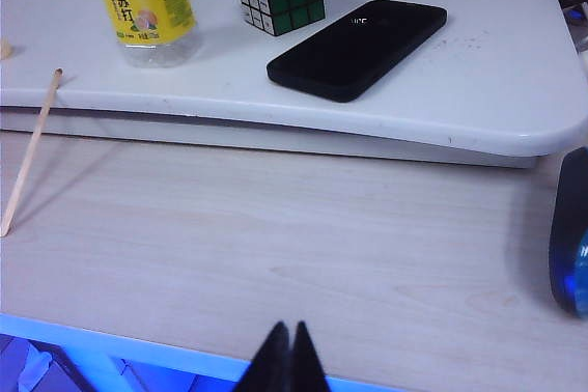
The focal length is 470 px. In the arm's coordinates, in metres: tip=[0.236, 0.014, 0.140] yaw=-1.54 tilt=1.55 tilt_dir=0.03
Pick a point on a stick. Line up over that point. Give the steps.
Stick: at (29, 151)
Going straight down, the gripper lands: below the picture
Error right in the picture ≈ -0.250 m
Error up in the picture ≈ 0.244 m
Picture right, in the arm's axes = (cos(yaw), sin(yaw)) = (cos(-1.54), sin(-1.54)) = (0.031, -1.000)
Picture up, in the arm's axes = (-sin(yaw), cos(yaw)) = (1.000, 0.031)
Move = error right × picture right + error up × picture up = -0.250 × (0.031, -1.000) + 0.244 × (1.000, 0.031) = (0.236, 0.258) m
Goal = tip + move = (0.236, 0.014) + (0.236, 0.258) = (0.472, 0.272) m
Length of the move = √(0.236² + 0.258²) = 0.350 m
Lined up already (within 0.02 m)? 0.350 ≥ 0.02, so no
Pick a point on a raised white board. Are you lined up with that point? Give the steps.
Raised white board: at (497, 90)
Going straight down, the gripper lands: below the picture
Error right in the picture ≈ 0.106 m
Error up in the picture ≈ 0.230 m
Picture right, in the arm's axes = (cos(yaw), sin(yaw)) = (cos(-1.54), sin(-1.54)) = (0.031, -1.000)
Picture up, in the arm's axes = (-sin(yaw), cos(yaw)) = (1.000, 0.031)
Move = error right × picture right + error up × picture up = 0.106 × (0.031, -1.000) + 0.230 × (1.000, 0.031) = (0.233, -0.099) m
Goal = tip + move = (0.236, 0.014) + (0.233, -0.099) = (0.469, -0.085) m
Length of the move = √(0.233² + (-0.099)²) = 0.253 m
Lined up (within 0.02 m)? 0.253 ≥ 0.02, so no
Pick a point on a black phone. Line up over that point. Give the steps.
Black phone: at (358, 47)
Going straight down, the gripper lands: below the picture
Error right in the picture ≈ 0.014 m
Error up in the picture ≈ 0.295 m
Picture right, in the arm's axes = (cos(yaw), sin(yaw)) = (cos(-1.54), sin(-1.54)) = (0.031, -1.000)
Picture up, in the arm's axes = (-sin(yaw), cos(yaw)) = (1.000, 0.031)
Move = error right × picture right + error up × picture up = 0.014 × (0.031, -1.000) + 0.295 × (1.000, 0.031) = (0.295, -0.005) m
Goal = tip + move = (0.236, 0.014) + (0.295, -0.005) = (0.531, 0.009) m
Length of the move = √(0.295² + (-0.005)²) = 0.295 m
Lined up already (within 0.02 m)? 0.295 ≥ 0.02, so no
